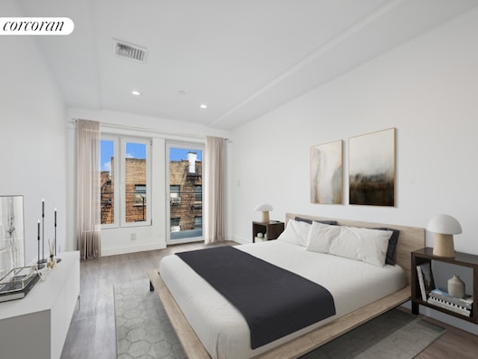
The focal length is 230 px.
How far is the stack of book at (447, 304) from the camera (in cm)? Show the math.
Endpoints: (428, 296), (472, 308)
True size ≈ 38.7 cm
Size in the image = √((472 - 428)² + (308 - 296)²) = 46 px
Distance from the camera = focal length × true size / size in the image = 230 × 38.7 / 46 = 193.5 cm
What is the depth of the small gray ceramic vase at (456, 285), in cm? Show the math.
Endpoints: (456, 274), (456, 297)
True size ≈ 19.8 cm
Size in the image = 297 - 274 = 23 px
Distance from the camera = focal length × true size / size in the image = 230 × 19.8 / 23 = 198.0 cm
